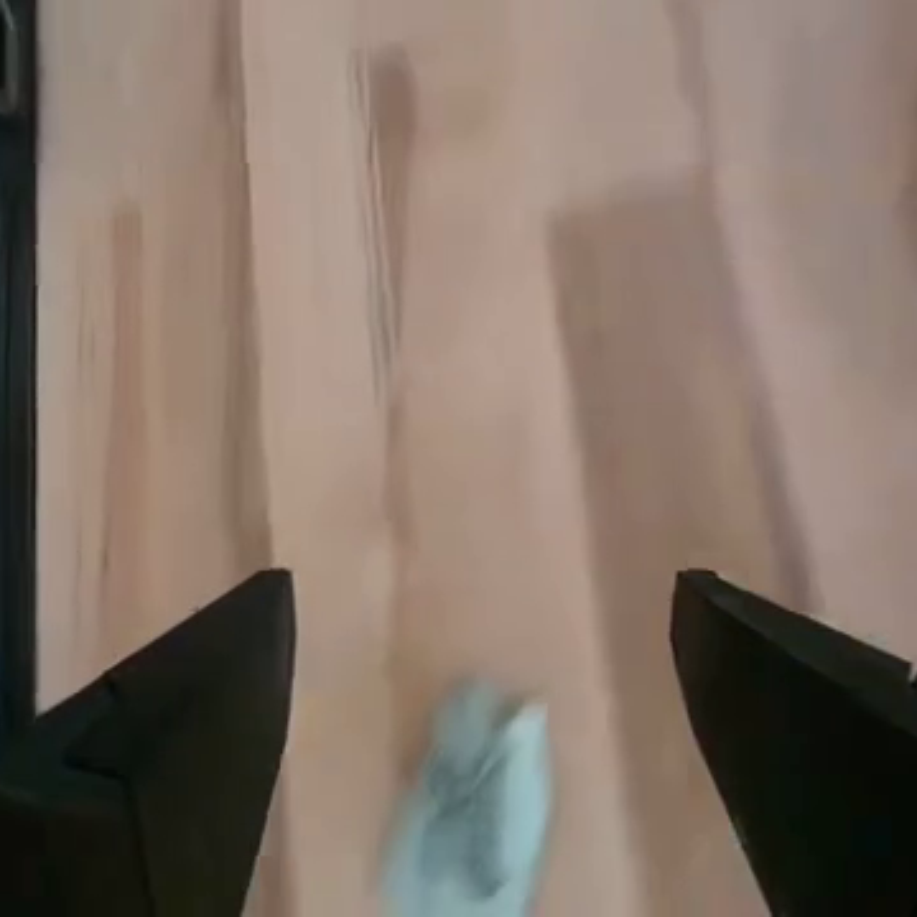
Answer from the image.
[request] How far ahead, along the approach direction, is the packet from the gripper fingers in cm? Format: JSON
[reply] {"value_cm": 5.3}
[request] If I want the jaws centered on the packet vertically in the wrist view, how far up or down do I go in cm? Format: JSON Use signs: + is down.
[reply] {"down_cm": 8.0}
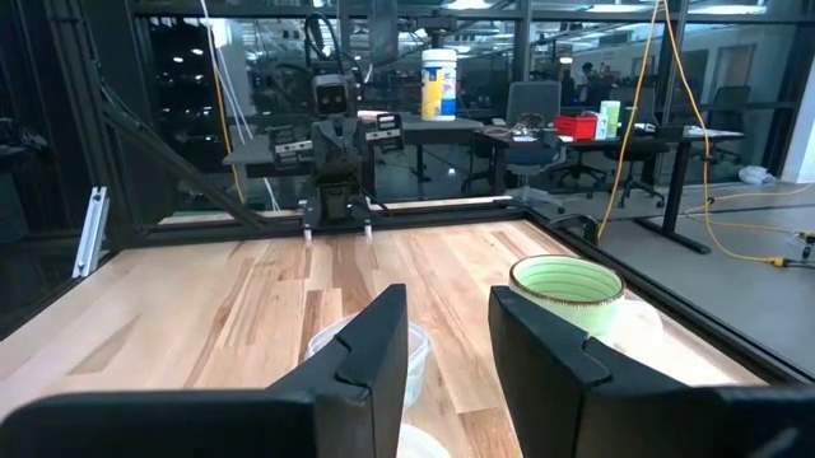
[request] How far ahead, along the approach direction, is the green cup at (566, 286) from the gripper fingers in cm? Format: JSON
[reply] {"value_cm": 23.2}
